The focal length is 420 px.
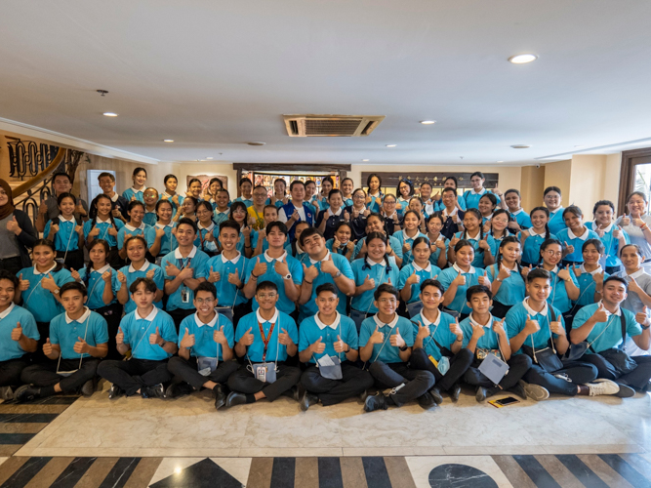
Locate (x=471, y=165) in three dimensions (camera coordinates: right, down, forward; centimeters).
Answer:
(428, -230, 1237)

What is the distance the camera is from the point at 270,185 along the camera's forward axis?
12262 millimetres

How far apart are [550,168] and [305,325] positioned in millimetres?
9821

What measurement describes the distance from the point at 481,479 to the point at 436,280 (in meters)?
1.56

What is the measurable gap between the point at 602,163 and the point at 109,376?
9.95 meters

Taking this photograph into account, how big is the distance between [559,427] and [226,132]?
5.10 metres

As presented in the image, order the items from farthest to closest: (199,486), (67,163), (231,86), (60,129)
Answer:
(67,163), (60,129), (231,86), (199,486)

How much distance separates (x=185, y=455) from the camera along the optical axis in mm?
2668

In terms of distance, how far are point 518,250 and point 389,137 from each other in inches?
116

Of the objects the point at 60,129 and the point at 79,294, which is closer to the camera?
the point at 79,294

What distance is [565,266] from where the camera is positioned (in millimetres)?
4471

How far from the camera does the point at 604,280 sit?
381cm

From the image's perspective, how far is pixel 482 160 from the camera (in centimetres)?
1073

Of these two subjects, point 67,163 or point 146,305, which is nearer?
point 146,305

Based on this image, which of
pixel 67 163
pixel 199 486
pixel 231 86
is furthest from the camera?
pixel 67 163

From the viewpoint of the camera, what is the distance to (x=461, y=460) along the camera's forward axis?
2671 mm

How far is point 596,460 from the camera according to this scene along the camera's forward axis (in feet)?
8.89

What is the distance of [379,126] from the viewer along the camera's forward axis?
5.30m

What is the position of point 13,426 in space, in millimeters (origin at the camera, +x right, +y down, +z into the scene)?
(-2283, 1330, 2990)

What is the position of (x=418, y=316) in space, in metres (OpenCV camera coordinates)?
(0.80, 0.63, 3.65)

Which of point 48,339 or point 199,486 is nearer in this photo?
point 199,486

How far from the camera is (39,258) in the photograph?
12.4ft

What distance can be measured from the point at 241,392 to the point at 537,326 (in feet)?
8.19
